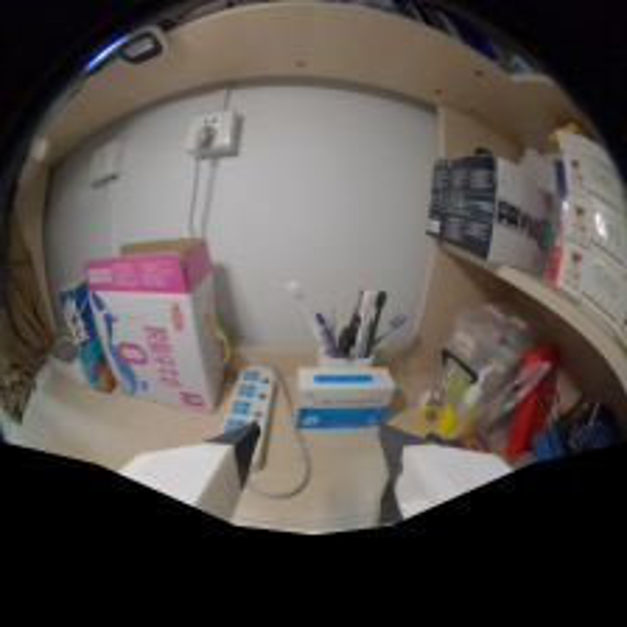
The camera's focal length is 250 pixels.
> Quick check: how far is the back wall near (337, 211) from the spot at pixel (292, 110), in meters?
0.231 meters.
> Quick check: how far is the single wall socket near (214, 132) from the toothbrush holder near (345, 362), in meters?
0.461 meters.
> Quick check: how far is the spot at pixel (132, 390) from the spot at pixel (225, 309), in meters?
0.270 meters.
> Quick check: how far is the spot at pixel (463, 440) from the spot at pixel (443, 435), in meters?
0.066 meters.
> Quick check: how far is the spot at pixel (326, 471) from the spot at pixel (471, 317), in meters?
0.336 meters.
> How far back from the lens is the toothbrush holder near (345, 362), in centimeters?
38.3 centimeters.
